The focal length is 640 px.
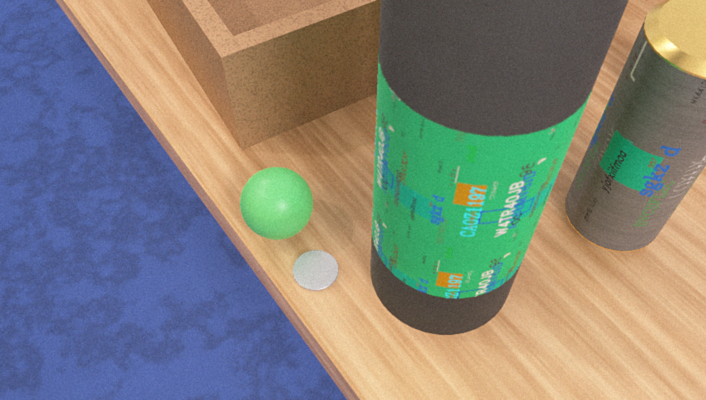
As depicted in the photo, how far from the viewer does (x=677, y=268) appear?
349mm

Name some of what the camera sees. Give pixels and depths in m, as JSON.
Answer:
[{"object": "ball", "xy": [276, 203], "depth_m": 0.331}]

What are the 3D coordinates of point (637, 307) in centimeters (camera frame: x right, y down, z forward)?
(14.8, 5.6, 33.5)

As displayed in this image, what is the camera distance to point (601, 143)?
0.313 m

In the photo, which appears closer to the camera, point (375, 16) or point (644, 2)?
point (375, 16)

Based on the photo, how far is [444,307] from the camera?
0.301 m

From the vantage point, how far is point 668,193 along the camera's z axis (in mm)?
308

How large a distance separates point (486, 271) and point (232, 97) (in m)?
0.177

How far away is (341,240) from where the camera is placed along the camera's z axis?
360 mm

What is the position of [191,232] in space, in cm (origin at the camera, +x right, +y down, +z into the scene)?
(-33.5, 6.8, 133.3)

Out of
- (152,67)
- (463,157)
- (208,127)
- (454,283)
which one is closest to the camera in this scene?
(463,157)

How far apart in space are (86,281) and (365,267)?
3.501ft

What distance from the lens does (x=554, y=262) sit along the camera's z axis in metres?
0.351

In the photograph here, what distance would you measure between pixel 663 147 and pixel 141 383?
41.74 inches

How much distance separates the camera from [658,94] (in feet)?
0.878

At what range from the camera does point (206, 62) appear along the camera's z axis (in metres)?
0.381

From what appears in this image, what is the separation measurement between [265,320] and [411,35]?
107.7 cm

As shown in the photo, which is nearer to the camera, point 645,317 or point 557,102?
point 557,102
